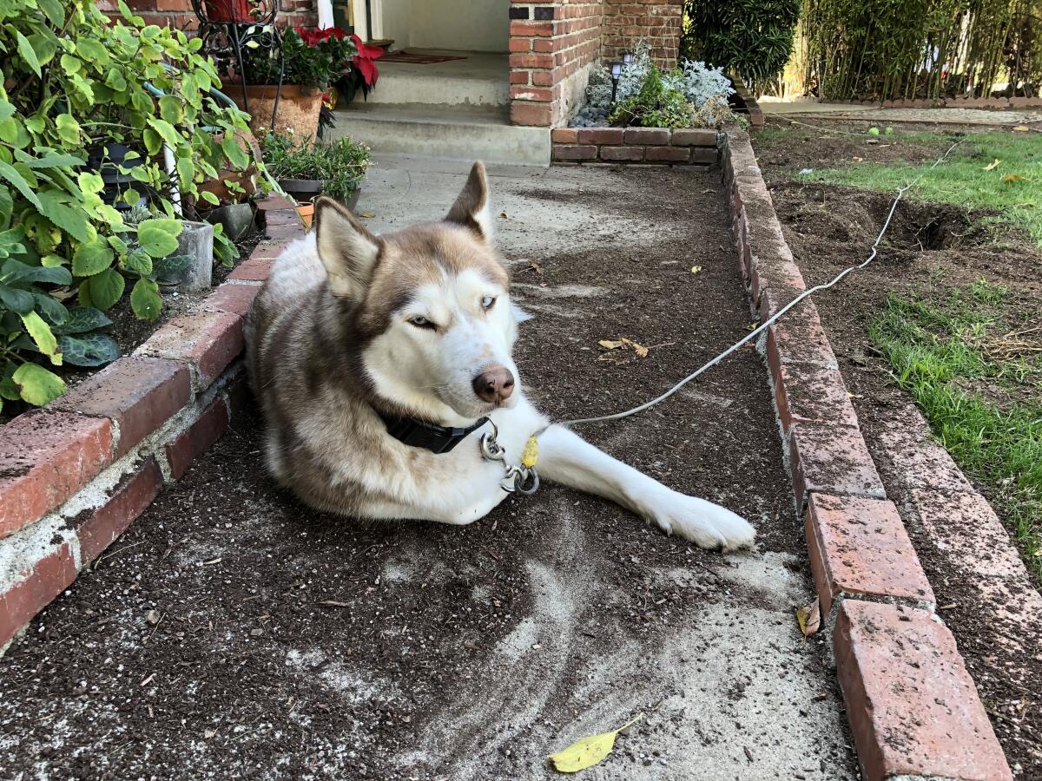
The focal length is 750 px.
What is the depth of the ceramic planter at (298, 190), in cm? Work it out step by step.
Edge pixels: (279, 184), (323, 186)
Actual size ≈ 25.5 cm
Size in the image = √((323 − 279)² + (186 − 184)²) = 44 px
Distance from the camera = focal length × actual size ÷ size in the image = 750 × 25.5 ÷ 44 = 434.7 cm
